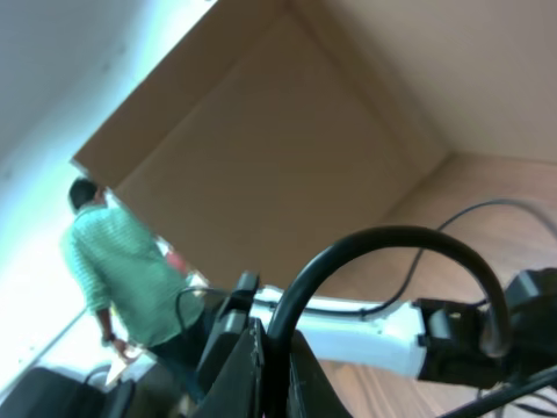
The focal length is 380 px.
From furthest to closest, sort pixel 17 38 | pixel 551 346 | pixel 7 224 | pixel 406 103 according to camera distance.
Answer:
pixel 7 224, pixel 17 38, pixel 406 103, pixel 551 346

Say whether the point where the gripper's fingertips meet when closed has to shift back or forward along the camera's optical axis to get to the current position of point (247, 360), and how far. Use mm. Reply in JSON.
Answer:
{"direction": "back", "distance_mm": 21}

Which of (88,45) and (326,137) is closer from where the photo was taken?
(326,137)

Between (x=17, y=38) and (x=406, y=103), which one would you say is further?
(x=17, y=38)

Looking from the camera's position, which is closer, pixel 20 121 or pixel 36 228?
pixel 20 121

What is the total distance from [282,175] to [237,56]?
0.337 m

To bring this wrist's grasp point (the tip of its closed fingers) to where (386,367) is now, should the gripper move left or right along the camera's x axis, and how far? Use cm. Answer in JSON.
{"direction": "right", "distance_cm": 11.2}

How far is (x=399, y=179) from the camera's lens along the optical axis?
43.78 inches

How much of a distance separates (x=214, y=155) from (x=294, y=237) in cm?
32.8

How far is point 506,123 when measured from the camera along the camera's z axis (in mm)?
822

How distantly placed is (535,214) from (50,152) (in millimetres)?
2428

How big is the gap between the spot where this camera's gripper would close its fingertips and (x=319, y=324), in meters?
0.307

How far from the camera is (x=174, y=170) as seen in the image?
102.5 cm

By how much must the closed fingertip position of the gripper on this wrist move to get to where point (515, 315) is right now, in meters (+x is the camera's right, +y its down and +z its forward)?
(0.217, 0.062, 0.247)

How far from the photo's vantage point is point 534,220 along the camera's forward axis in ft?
2.417

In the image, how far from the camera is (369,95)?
3.434 feet

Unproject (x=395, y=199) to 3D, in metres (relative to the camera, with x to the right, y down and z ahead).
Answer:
(0.347, -0.030, 1.124)

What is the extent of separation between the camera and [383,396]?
2.298ft

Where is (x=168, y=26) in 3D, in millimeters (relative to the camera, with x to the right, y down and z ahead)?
(-636, -1061, 2163)

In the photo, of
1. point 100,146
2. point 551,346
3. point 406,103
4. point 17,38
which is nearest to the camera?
point 551,346

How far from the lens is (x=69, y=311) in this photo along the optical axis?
251.7cm

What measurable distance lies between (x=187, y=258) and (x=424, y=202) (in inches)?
26.95

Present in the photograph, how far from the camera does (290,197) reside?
107.6 centimetres

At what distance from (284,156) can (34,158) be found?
1.900m

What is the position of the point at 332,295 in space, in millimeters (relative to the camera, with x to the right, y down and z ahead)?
(150, 240, 1046)

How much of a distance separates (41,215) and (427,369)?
8.367 ft

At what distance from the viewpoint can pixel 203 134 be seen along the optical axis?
1.011 metres
